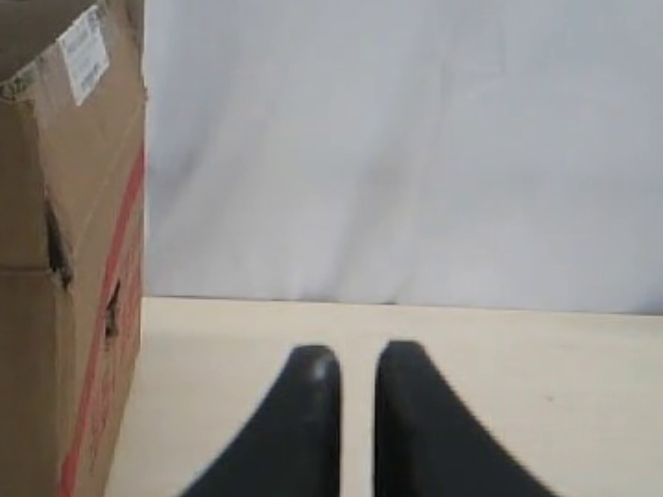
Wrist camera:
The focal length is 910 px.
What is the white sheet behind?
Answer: The white sheet is behind the pale tabletop.
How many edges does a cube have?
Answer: 12 edges
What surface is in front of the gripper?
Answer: A pale, flat tabletop
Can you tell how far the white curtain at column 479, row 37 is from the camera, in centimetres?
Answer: Looks like 62.4 centimeters.
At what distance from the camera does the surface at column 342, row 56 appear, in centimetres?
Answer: Estimated at 62.8 centimeters.
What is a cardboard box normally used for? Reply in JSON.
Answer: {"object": "cardboard box", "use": "storing or shipping things"}
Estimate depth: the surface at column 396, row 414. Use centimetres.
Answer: Around 9.8 centimeters.
